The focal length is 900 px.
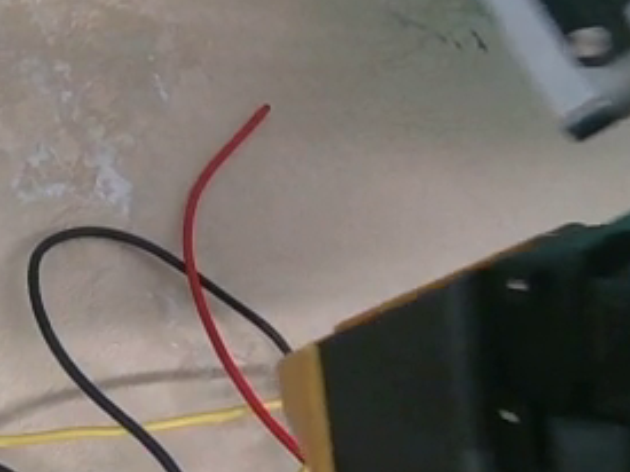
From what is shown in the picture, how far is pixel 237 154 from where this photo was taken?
32.7 centimetres

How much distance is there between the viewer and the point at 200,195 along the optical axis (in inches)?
12.20

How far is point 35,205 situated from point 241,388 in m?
0.087

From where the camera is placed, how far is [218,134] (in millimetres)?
324

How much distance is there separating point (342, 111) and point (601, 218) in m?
0.164

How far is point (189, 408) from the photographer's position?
285 mm

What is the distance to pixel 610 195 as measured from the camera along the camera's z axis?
0.470m

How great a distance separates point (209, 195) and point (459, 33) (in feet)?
0.568

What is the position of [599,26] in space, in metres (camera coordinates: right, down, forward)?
(0.050, -0.037, 0.169)

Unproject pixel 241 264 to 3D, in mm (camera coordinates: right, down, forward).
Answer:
(-27, 10, 315)

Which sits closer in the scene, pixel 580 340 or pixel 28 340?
pixel 580 340

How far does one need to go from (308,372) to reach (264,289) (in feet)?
0.393

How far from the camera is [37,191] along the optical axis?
272 mm

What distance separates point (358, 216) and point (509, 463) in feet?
0.635

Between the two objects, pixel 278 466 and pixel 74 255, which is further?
pixel 278 466

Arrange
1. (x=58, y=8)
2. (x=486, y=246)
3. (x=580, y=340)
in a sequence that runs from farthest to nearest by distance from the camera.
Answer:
(x=486, y=246) → (x=58, y=8) → (x=580, y=340)

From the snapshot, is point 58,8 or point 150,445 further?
point 58,8

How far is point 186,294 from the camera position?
0.297 meters

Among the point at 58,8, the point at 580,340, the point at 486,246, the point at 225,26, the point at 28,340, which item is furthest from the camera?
the point at 486,246

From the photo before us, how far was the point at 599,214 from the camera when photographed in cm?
46.0

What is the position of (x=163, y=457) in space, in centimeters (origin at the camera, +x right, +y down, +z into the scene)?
(-4.6, 6.7, 26.4)

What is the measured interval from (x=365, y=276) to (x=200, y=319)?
0.079 metres

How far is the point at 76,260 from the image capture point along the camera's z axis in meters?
0.274
